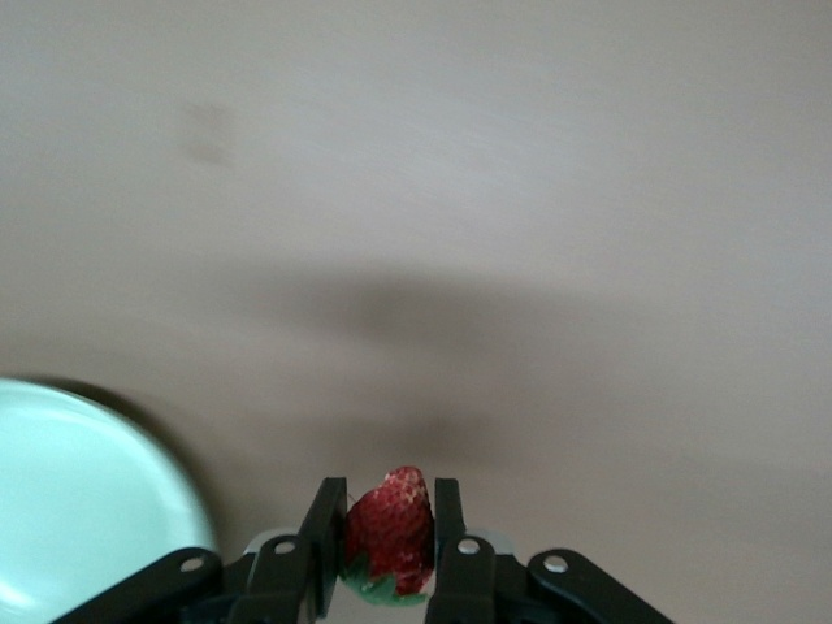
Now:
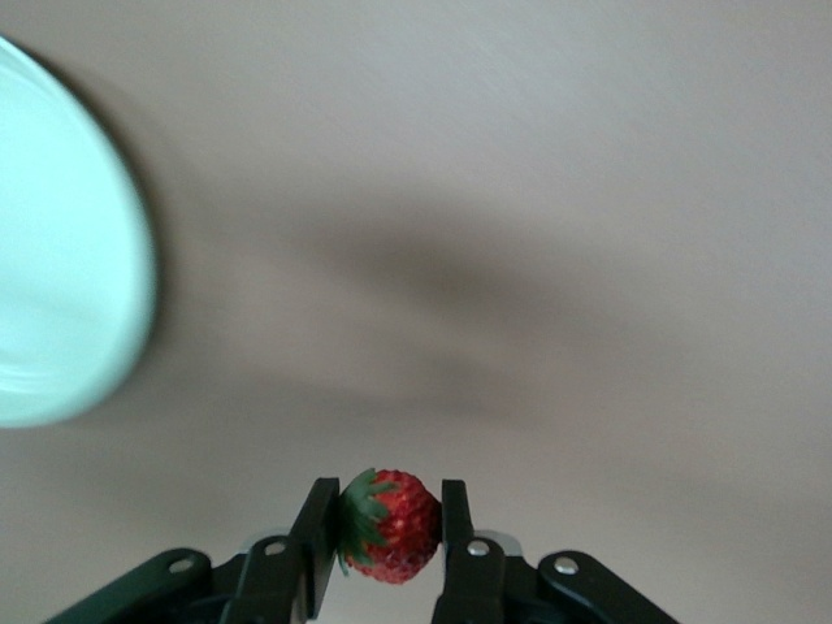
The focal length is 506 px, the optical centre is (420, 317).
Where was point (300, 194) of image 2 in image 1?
[320, 454]
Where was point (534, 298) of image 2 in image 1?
[534, 504]
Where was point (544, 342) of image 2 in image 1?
[550, 539]
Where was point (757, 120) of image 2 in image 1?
[680, 337]
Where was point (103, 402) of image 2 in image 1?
out of view
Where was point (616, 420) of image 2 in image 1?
hidden
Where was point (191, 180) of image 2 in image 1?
[226, 458]
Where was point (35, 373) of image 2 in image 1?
out of view
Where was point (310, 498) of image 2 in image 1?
on the gripper
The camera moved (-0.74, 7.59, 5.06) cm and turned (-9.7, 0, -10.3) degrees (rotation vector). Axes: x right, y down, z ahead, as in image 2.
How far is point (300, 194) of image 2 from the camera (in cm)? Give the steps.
Match in image 1: (320, 454)
Lens distortion: small
With the camera's turn undone = (320, 454) rotated by (9.7, 0, 10.3) degrees = (308, 346)
Shift in y = 346 - 194 = 152 px
Pixels from centre = 346 - 317 = 29 px
Depth = (focal length * move down - pixels from centre * move ahead) / shift = (506 * 7.59 - 29 * 5.06) / 152 = (3840.54 - 146.74) / 152 = 3693.8 / 152 = 24.3 cm
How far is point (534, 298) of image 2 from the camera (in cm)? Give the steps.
Match in image 1: (534, 504)
Lens distortion: small
With the camera's turn undone = (534, 504) rotated by (9.7, 0, 10.3) degrees = (502, 428)
Shift in y = 428 - 298 = 130 px
Pixels from centre = 428 - 317 = 111 px
Depth = (focal length * move down - pixels from centre * move ahead) / shift = (506 * 7.59 - 111 * 5.06) / 130 = (3840.54 - 561.66) / 130 = 3278.88 / 130 = 25.2 cm
